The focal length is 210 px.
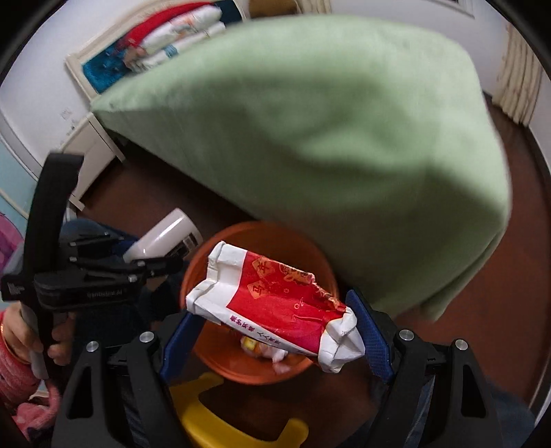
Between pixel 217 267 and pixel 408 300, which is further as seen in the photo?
pixel 408 300

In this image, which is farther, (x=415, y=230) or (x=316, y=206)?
(x=316, y=206)

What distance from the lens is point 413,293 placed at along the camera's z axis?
0.14 metres

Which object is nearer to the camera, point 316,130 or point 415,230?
point 415,230

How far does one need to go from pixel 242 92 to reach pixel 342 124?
3.90 inches

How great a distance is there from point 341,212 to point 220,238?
0.23 m

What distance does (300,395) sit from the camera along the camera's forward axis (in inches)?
15.95

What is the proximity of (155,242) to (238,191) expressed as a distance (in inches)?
6.01

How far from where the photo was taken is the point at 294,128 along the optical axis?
0.14 m

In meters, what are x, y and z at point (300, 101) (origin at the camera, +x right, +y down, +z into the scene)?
(0.017, -0.101, 0.131)

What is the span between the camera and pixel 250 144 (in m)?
0.19

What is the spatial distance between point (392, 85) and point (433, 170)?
0.244 feet

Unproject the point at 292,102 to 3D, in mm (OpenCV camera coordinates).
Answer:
(11, -103, 135)

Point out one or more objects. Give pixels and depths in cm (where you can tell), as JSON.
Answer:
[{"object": "white nightstand", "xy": [93, 148]}, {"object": "green bed", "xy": [327, 121], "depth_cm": 12.5}, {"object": "orange bin", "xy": [310, 252], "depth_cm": 29.1}, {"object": "yellow stool", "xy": [198, 418]}]

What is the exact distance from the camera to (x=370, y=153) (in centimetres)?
10.5

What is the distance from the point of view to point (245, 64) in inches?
5.43

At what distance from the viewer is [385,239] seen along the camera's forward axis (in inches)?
5.45

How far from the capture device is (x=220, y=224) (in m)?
0.73
